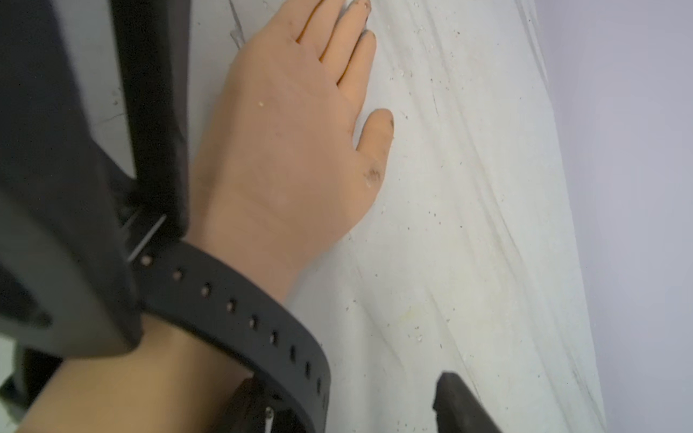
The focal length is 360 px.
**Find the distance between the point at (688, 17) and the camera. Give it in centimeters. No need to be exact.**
Approximately 39 centimeters.

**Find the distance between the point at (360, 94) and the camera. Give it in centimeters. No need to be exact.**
Approximately 19 centimeters.

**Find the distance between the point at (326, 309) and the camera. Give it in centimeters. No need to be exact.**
Approximately 19 centimeters.

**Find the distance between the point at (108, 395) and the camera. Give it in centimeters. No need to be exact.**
Approximately 7 centimeters.

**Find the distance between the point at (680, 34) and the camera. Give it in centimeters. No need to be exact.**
Approximately 40 centimeters.

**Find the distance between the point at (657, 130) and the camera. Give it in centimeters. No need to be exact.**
Approximately 41 centimeters.

